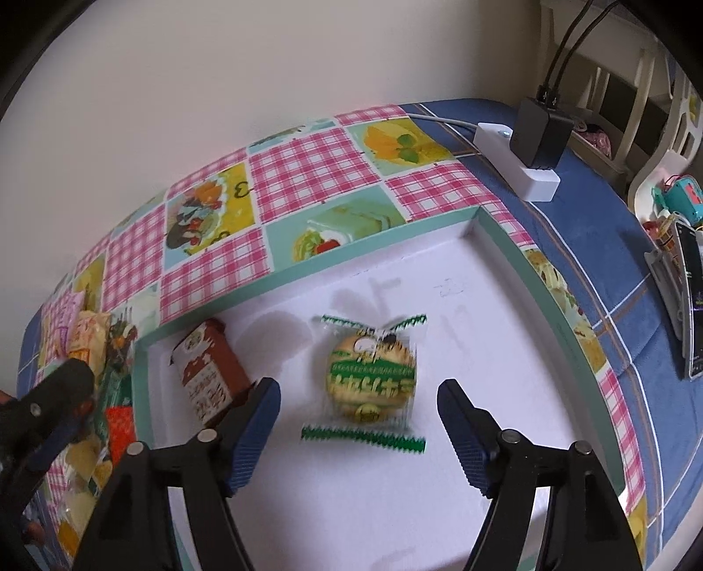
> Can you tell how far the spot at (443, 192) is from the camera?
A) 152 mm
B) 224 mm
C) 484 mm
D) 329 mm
B
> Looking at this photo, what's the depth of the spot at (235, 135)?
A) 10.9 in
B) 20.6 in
A
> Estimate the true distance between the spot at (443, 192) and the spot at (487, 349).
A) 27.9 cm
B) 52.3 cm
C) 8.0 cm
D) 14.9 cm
D
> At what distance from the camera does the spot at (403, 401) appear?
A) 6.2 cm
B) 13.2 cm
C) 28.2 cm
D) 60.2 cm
B
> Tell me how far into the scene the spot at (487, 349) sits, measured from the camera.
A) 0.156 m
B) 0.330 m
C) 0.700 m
A
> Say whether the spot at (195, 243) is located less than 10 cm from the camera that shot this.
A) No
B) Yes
A
